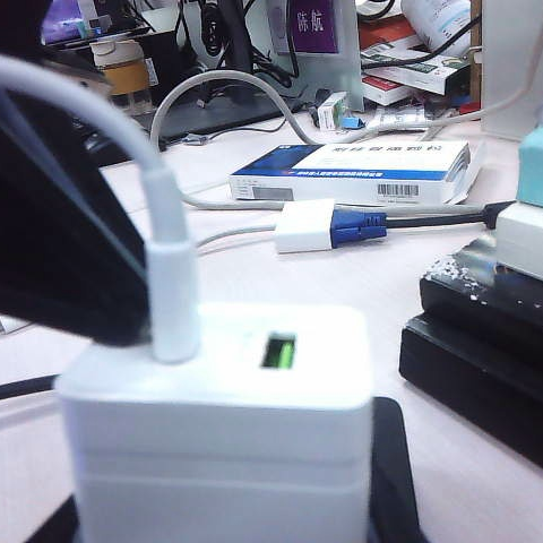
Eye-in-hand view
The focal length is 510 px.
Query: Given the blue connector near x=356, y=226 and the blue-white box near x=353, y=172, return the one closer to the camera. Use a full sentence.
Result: Depth-wise, of the blue connector near x=356, y=226 and the blue-white box near x=353, y=172, the nearer is the blue connector.
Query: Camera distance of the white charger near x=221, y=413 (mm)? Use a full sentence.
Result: Along the camera's viewing axis, the white charger near x=221, y=413 is 67 mm out.
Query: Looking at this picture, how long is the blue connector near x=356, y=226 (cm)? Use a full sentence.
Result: The longest visible dimension of the blue connector near x=356, y=226 is 3.7 cm.
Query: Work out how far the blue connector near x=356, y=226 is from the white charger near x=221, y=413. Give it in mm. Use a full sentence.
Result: The white charger near x=221, y=413 lies at a distance from the blue connector near x=356, y=226 of about 292 mm.
